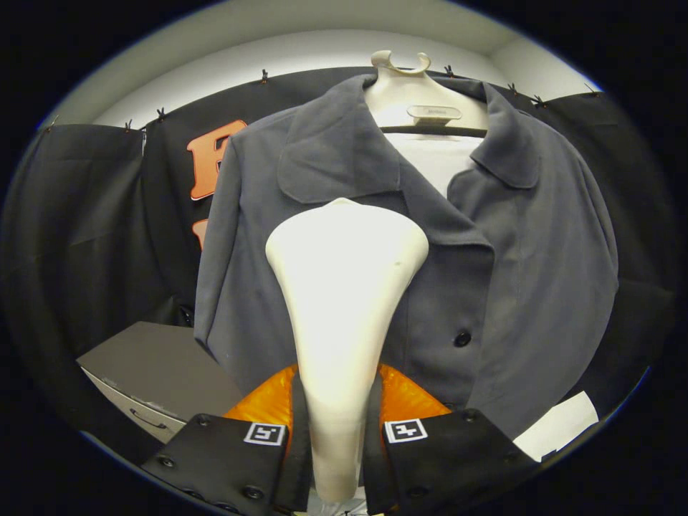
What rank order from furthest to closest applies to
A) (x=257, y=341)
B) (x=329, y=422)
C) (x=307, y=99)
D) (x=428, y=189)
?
(x=307, y=99) > (x=257, y=341) > (x=428, y=189) > (x=329, y=422)

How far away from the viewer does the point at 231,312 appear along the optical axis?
0.171 metres

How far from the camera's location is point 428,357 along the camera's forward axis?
0.171 meters

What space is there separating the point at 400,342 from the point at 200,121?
118.0 cm

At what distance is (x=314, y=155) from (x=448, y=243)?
0.123m

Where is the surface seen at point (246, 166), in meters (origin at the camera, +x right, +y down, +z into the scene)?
(-0.086, -0.095, 0.182)

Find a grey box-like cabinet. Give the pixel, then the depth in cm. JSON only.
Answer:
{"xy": [160, 372], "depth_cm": 29.2}

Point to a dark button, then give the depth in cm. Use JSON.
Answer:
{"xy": [462, 338], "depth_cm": 16.5}

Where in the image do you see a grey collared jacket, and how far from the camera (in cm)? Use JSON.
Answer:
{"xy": [517, 264], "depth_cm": 15.9}

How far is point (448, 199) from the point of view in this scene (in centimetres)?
16.0

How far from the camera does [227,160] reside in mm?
188

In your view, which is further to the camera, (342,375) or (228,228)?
(228,228)

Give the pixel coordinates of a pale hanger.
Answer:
[406,89]

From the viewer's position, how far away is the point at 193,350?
15.23 inches

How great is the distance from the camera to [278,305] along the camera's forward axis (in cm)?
17.8

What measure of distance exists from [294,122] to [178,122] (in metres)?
1.116

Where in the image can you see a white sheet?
(557, 426)

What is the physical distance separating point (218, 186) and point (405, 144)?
16.7 cm

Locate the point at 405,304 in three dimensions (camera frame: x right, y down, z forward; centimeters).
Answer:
(4.7, 4.0, 17.0)

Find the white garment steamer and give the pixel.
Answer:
(342, 287)

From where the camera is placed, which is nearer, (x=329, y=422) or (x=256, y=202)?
(x=329, y=422)

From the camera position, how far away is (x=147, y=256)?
0.810 m

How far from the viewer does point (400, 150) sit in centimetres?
16.5
